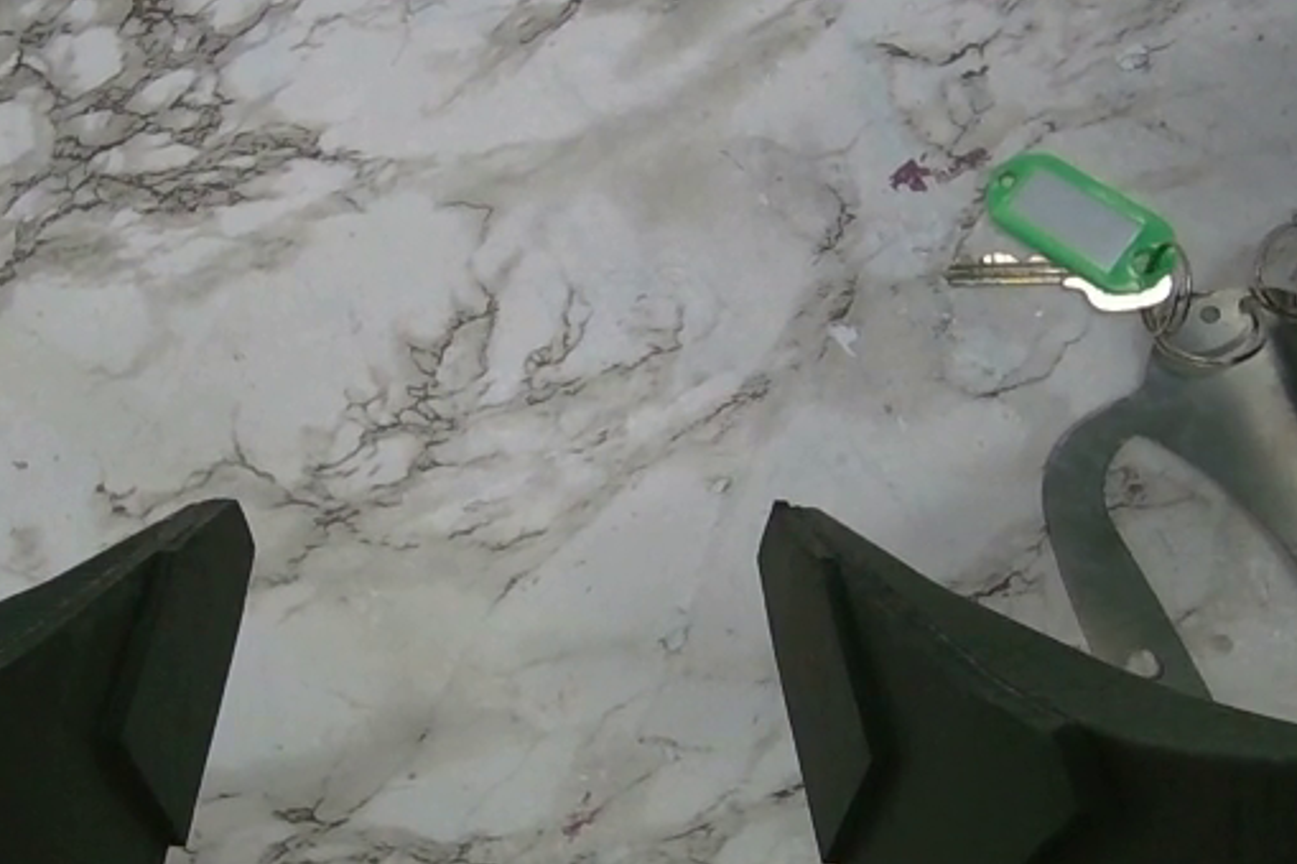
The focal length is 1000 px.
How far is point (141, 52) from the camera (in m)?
0.333
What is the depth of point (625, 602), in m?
0.282
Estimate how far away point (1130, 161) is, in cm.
25.4
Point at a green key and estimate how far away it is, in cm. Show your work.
Pixel: (1086, 225)
Endpoints: (992, 174), (1168, 272)
Size in pixels = sqrt((1168 - 992)^2 + (272 - 174)^2) = 201 px
Actual size: about 5.0 cm
Depth = focal length * actual size / size in pixels = 1000 * 5.0 / 201 = 24.9 cm
